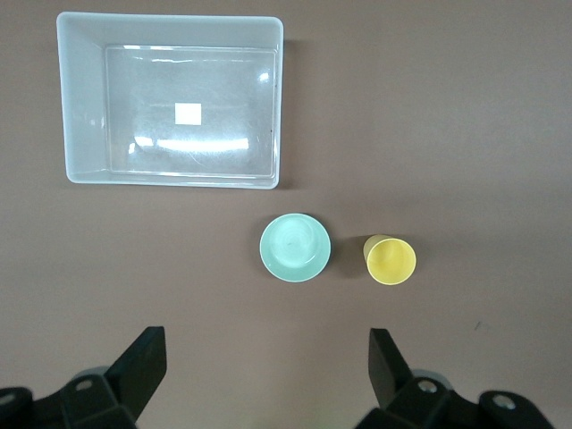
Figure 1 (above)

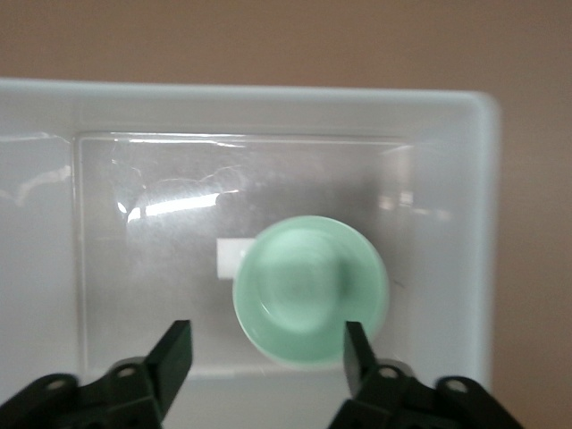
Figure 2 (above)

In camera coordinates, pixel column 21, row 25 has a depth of 11.3 inches.
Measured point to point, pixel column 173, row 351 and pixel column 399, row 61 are 12.0 inches apart.
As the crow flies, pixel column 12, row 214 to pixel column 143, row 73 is 6.0 inches.
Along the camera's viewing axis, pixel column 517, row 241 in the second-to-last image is 24.5 inches out.
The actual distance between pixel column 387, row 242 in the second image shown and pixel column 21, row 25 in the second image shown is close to 14.4 inches.
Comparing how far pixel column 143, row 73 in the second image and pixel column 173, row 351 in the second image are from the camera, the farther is pixel column 143, row 73 in the second image.
